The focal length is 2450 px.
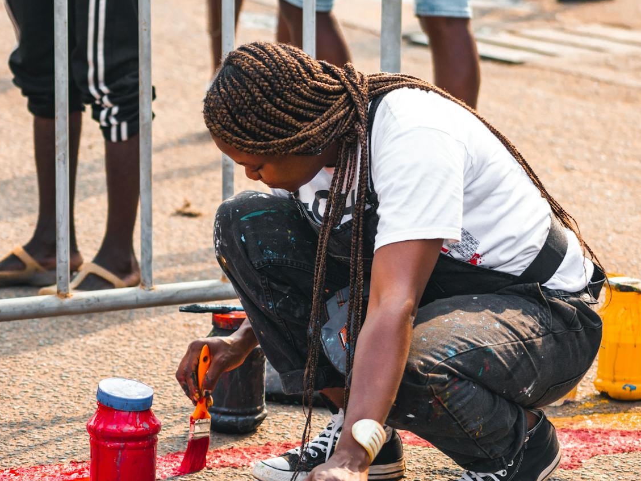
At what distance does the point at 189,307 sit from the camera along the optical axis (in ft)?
19.8

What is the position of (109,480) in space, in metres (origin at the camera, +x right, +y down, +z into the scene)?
(-0.43, 0.49, 5.01)

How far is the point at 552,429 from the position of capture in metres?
5.47

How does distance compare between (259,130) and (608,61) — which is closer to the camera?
(259,130)

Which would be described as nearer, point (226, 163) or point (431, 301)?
point (431, 301)

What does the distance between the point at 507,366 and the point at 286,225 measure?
762 mm

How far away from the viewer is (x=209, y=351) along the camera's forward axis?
5487mm

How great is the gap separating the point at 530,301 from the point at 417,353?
472mm

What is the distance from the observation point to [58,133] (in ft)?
20.7

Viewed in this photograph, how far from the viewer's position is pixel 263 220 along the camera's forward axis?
555 centimetres

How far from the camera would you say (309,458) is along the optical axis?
222 inches

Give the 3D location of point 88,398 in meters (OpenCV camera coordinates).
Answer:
(-0.60, 0.41, 6.36)

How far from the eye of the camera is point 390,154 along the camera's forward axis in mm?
4739

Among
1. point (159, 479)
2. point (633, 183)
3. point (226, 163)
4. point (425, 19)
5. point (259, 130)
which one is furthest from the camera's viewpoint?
point (633, 183)

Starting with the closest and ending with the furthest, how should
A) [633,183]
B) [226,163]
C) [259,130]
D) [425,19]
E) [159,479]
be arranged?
[259,130], [159,479], [226,163], [425,19], [633,183]

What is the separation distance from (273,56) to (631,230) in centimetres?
438

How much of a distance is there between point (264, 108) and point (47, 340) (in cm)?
248

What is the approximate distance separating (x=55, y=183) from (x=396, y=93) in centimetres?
288

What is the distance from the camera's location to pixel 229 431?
19.9ft

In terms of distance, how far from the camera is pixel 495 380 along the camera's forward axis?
197 inches

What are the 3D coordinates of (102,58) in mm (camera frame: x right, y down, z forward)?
(-646, -538, 7247)

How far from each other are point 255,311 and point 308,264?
0.52 feet
